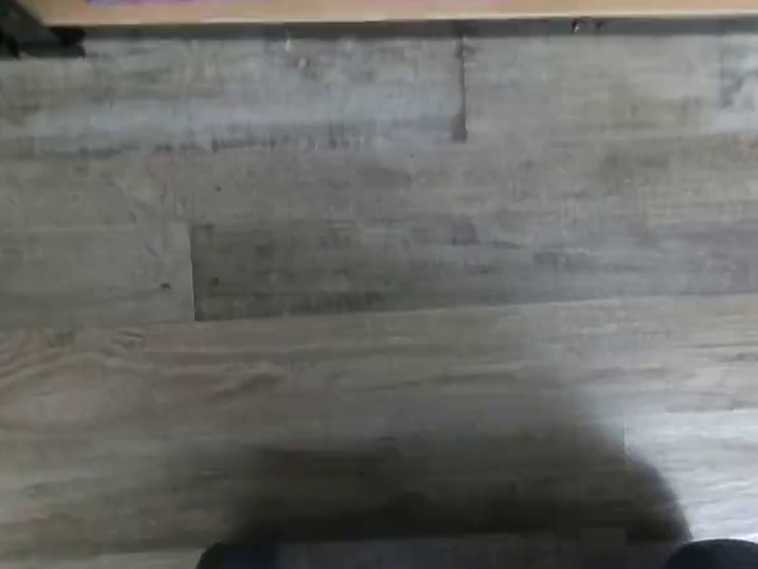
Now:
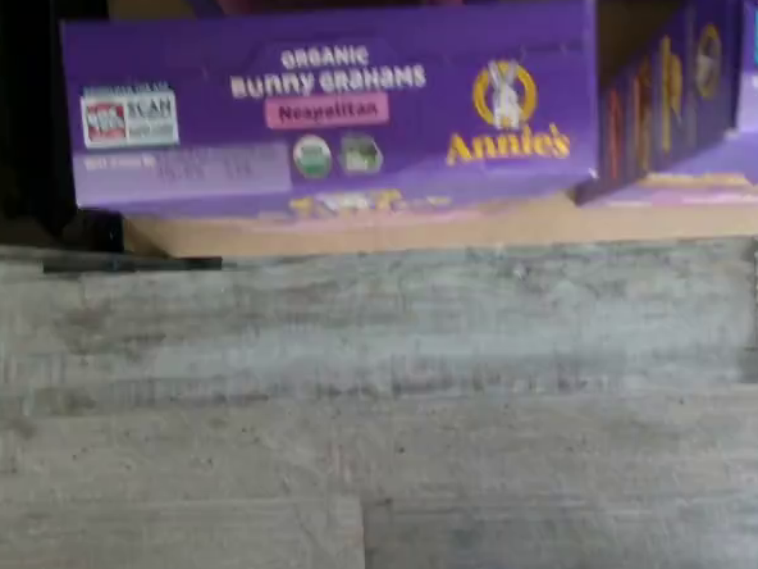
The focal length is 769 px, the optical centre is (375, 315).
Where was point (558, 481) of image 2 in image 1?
[329, 210]
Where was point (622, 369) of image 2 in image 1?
[373, 133]
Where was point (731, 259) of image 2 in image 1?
[446, 56]
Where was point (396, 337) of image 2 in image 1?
[214, 108]
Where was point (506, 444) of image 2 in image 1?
[293, 185]
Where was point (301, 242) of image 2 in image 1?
[135, 11]
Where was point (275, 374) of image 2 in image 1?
[125, 134]
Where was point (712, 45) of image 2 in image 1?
out of view
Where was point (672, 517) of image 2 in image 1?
[406, 234]
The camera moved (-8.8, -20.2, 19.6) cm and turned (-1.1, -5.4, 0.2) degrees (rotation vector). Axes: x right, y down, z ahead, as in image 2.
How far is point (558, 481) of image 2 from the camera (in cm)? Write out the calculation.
Match in image 1: (329, 210)
Lens distortion: small
Corrected for the turn = (329, 210) rotated by (1.1, 5.4, -0.2) degrees = (401, 195)
Disparity in y = 195 - 481 = -286 px
Pixels from centre = 195 - 315 = -120 px
Depth = (focal length * move down - pixels from centre * move ahead) / disparity = (769 * (-20.2) - (-120) * 19.6) / (-286) = (-15533.8 - (-2352)) / (-286) = -13181.8 / (-286) = 46.1 cm
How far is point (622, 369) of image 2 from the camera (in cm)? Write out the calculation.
Match in image 1: (373, 133)
Lens distortion: small
Corrected for the turn = (373, 133) rotated by (1.1, 5.4, -0.2) degrees = (445, 116)
Disparity in y = 116 - 369 = -253 px
Pixels from centre = 116 - 315 = -199 px
Depth = (focal length * move down - pixels from centre * move ahead) / disparity = (769 * (-20.2) - (-199) * 19.6) / (-253) = (-15533.8 - (-3900.4)) / (-253) = -11633.4 / (-253) = 46.0 cm
